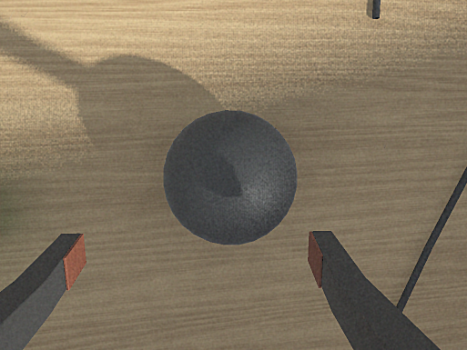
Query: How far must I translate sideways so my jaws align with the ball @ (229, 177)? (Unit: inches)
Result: 0.5 inches right
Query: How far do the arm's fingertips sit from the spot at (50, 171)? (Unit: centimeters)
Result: 11.5 centimeters
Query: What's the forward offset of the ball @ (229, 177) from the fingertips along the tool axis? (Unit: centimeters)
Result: 2.7 centimeters
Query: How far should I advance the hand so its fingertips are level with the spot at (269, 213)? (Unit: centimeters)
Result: 3.1 centimeters
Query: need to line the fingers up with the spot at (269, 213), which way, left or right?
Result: Right
